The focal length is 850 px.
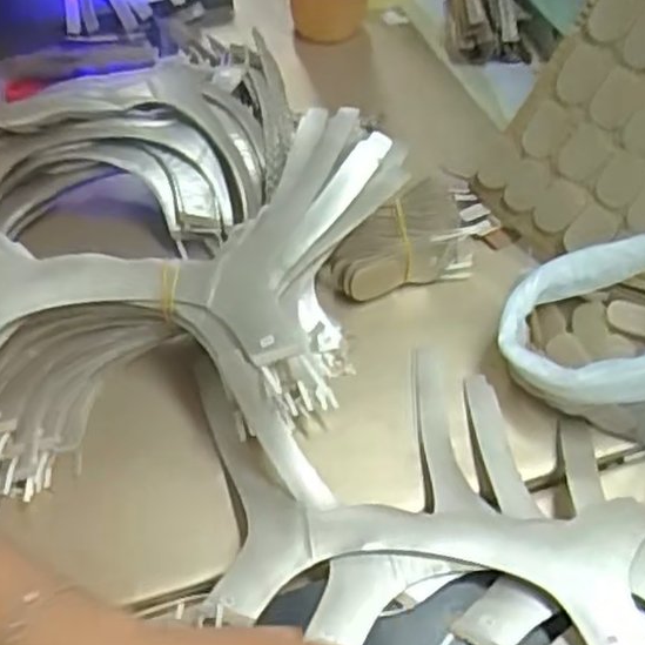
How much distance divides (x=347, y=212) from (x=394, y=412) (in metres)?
0.13

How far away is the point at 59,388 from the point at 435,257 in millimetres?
253

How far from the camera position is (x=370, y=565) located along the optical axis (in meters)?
0.44

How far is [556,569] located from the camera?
42.9cm

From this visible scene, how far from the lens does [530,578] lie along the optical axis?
1.401 feet

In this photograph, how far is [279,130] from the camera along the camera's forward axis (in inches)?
24.55

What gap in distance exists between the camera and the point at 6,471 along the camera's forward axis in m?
0.46

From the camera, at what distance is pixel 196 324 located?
481mm

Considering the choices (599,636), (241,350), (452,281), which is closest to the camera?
(599,636)

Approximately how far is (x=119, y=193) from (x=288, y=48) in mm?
242

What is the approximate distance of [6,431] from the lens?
46.3 cm

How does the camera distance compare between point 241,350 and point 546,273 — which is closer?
point 241,350

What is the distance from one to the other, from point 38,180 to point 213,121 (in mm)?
131

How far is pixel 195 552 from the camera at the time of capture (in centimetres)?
45.8

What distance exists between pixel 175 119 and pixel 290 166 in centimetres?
11.0

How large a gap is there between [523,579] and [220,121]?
36.4 centimetres

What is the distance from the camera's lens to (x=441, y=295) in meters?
0.59

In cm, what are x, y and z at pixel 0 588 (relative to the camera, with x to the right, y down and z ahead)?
(-12.3, 10.1, 30.6)

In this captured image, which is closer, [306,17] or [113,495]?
[113,495]

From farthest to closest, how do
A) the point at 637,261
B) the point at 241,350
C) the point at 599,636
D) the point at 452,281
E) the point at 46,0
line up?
the point at 46,0 → the point at 452,281 → the point at 637,261 → the point at 241,350 → the point at 599,636

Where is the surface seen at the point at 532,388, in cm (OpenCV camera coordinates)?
(12.5, 4.1, 51.9)

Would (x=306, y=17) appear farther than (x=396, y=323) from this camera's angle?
Yes

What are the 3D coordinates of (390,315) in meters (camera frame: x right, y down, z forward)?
(0.045, -0.004, 0.585)
